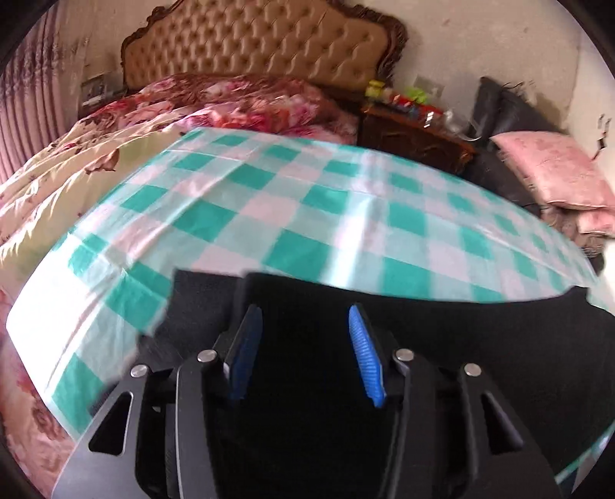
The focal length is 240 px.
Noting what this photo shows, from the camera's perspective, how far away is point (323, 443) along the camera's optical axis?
9.6 cm

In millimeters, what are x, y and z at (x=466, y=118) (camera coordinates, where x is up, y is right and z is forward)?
(715, 842, 889)

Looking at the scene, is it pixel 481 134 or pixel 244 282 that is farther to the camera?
pixel 481 134

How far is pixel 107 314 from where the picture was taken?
13.2 centimetres

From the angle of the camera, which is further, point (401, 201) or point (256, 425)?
point (401, 201)

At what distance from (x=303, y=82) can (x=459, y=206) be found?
1005 mm

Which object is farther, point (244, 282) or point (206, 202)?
point (206, 202)

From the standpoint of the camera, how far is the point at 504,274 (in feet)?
0.740

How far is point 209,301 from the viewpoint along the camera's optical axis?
0.135 meters

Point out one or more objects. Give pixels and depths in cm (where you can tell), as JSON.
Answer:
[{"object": "green-and-white checked cloth", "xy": [308, 200], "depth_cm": 27.9}, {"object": "floral quilt", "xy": [238, 104], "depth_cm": 64.4}, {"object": "wooden nightstand", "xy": [415, 131], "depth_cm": 79.3}, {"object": "tufted headboard", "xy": [261, 42]}]

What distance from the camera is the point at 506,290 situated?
21.0 cm

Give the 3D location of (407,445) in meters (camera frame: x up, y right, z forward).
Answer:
(-0.046, 0.024, 0.038)

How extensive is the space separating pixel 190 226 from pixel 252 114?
0.516 metres

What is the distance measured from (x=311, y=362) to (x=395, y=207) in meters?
0.233

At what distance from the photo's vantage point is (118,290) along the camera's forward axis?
0.148 metres

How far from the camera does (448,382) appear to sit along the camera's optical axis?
0.061m

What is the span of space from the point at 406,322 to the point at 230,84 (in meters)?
1.156

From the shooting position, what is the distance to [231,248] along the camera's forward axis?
0.207 meters
